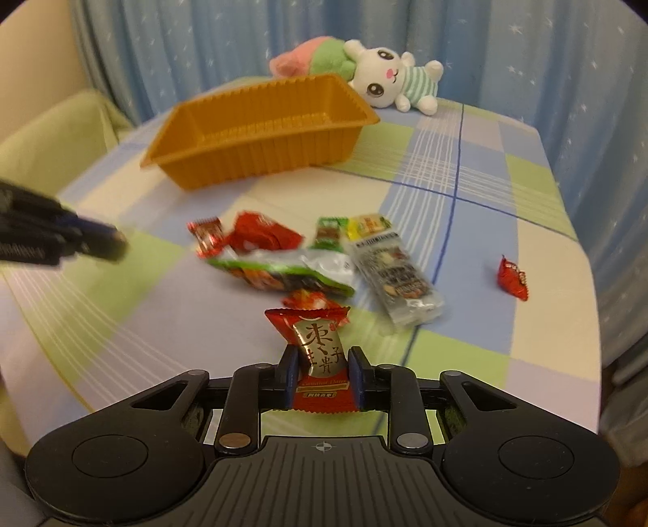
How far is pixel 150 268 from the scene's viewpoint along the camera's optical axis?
262 mm

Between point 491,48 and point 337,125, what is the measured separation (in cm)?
52.7

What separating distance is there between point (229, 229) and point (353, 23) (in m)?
0.727

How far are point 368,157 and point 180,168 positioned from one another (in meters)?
0.231

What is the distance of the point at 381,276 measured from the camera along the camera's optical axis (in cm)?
21.5

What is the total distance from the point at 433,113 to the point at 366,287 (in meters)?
0.410

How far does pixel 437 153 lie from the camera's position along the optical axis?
0.369m

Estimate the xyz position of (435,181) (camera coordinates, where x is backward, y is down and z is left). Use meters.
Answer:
(-0.326, -0.117, -0.132)

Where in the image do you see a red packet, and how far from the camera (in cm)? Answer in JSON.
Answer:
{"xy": [320, 357], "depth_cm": 13.1}

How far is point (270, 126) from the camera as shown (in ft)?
1.417

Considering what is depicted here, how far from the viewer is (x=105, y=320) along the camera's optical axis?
0.224 metres

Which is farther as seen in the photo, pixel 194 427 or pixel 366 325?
pixel 366 325

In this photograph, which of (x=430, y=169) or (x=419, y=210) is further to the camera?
(x=430, y=169)

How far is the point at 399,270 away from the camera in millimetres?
218

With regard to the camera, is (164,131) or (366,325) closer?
(366,325)

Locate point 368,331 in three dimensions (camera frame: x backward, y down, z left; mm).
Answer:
(-212, 36, -32)

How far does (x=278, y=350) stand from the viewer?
0.205m

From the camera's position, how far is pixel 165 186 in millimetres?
355
